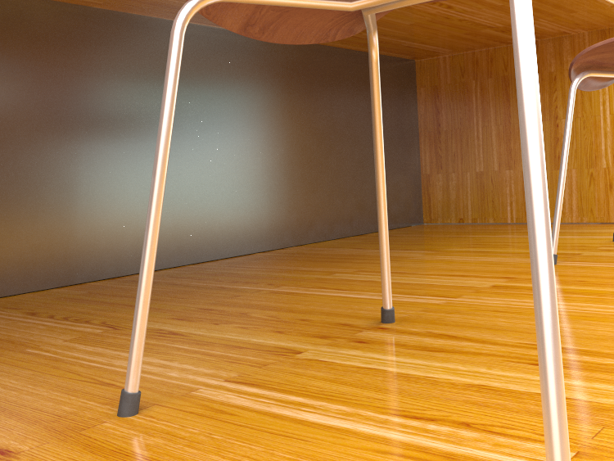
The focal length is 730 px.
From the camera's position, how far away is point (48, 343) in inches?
35.3

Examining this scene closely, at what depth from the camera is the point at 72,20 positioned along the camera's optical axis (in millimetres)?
1412

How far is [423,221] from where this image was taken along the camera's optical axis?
2503mm

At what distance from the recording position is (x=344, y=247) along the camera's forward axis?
1.87 metres

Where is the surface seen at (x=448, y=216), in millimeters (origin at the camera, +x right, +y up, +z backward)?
(470, 47, -2445)

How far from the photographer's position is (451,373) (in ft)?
2.24

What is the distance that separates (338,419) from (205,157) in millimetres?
1203

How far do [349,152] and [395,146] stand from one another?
0.26 metres

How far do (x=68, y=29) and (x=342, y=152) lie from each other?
944 millimetres

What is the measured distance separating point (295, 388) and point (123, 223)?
0.95 metres

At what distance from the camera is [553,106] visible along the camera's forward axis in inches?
86.4

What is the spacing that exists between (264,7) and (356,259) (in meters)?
0.96

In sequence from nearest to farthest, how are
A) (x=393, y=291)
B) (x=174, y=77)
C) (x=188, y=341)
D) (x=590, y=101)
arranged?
(x=174, y=77) < (x=188, y=341) < (x=393, y=291) < (x=590, y=101)

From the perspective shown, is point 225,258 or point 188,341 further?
point 225,258

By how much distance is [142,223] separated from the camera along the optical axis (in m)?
1.55

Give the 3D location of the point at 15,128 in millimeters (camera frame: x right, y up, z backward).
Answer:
(-540, 190, -1320)

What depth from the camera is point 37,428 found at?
0.58 meters

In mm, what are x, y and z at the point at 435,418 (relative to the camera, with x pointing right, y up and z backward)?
(98, -143, -563)

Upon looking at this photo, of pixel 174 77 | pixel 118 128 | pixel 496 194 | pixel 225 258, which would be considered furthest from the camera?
pixel 496 194

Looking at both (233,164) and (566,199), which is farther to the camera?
(566,199)

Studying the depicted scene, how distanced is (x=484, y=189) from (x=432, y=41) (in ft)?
1.72

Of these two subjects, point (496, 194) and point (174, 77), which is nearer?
point (174, 77)

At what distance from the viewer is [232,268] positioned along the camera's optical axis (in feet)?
5.13
